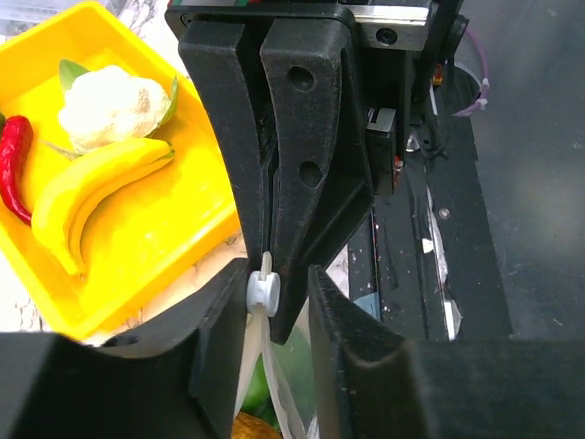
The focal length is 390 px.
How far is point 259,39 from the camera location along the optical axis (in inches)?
4.52

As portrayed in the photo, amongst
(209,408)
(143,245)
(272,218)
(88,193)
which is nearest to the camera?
(209,408)

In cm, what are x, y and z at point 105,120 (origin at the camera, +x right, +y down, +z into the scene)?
(-18.9, -9.9, 39.3)

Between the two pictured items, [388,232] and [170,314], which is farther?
[388,232]

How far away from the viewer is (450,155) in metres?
0.457

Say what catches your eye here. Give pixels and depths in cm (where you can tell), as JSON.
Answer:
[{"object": "banana", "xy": [91, 191], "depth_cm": 38.2}, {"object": "red pepper", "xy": [11, 166], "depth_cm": 42.6}, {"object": "cauliflower", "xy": [110, 102], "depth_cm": 39.5}, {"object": "yellow tray", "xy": [170, 241]}, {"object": "slider", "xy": [260, 292], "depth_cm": 14.4}]

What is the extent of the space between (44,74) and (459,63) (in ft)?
1.813

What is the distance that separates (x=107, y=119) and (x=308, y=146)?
0.342 meters

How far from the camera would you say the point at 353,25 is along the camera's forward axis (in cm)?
10.5

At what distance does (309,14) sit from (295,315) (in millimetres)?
115

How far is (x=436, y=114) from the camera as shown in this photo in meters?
0.485

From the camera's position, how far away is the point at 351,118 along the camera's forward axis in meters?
0.129

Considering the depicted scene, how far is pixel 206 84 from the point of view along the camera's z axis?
0.121m

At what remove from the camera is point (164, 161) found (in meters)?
0.433

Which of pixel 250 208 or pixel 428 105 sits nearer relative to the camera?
pixel 250 208

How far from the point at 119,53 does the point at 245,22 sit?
483 mm

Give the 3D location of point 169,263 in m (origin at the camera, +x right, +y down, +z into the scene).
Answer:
(-0.108, 0.039, 0.341)

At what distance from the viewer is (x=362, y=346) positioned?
0.075 meters
